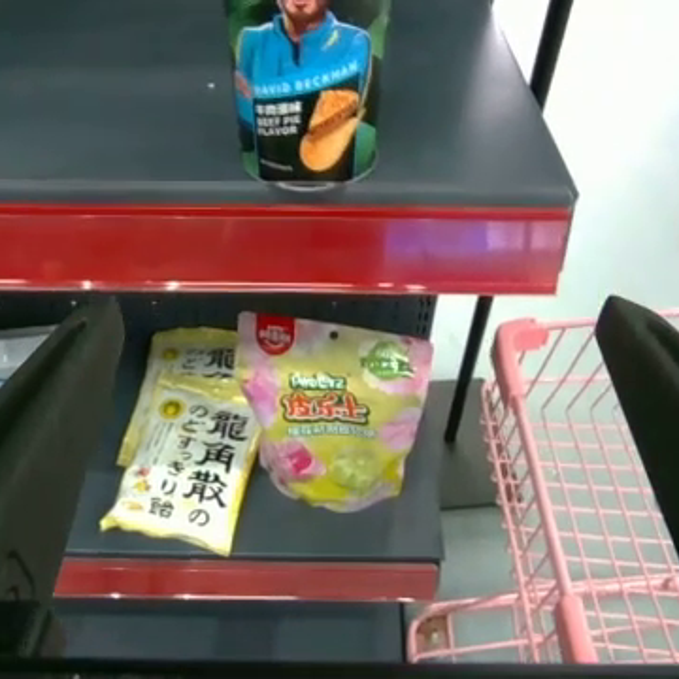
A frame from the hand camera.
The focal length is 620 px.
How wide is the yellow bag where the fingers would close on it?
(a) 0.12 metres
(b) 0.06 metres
a
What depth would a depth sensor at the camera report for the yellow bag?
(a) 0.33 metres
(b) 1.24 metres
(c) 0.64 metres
c
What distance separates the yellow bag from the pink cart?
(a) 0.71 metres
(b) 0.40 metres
b
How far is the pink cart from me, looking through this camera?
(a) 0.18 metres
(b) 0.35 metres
b
